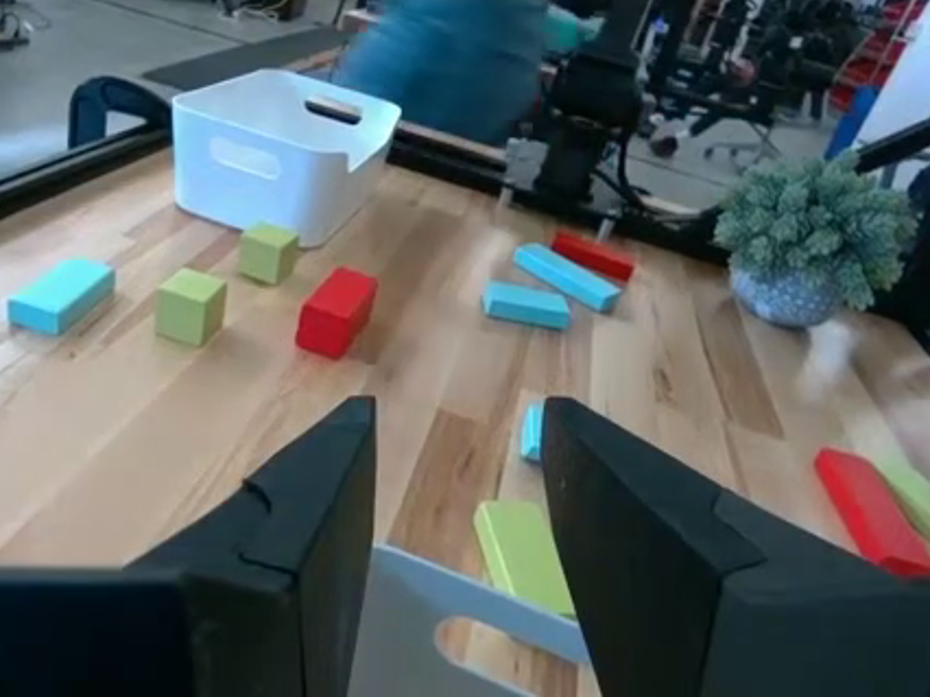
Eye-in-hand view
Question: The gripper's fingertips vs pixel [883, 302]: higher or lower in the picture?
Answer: The gripper's fingertips are lower in the picture.

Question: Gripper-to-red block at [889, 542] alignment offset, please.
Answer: Needs 233 mm to the right and 176 mm down to point at the red block at [889, 542].

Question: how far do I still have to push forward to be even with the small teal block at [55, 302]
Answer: Approximately 256 mm.

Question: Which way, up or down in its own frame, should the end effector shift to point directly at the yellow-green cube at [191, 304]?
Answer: In the gripper's frame, the vertical direction toward the yellow-green cube at [191, 304] is down.

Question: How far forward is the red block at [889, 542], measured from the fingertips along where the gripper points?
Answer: Roughly 197 mm.

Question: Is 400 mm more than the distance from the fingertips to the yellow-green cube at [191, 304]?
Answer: Yes.

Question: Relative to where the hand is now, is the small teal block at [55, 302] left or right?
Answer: Left!

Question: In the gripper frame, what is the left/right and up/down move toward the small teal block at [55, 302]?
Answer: In the gripper's frame, pointing the fingers straight at the small teal block at [55, 302] calls for a shift of 198 mm to the left and 69 mm down.

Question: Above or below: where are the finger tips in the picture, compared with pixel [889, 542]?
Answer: The finger tips appear above pixel [889, 542] in the picture.

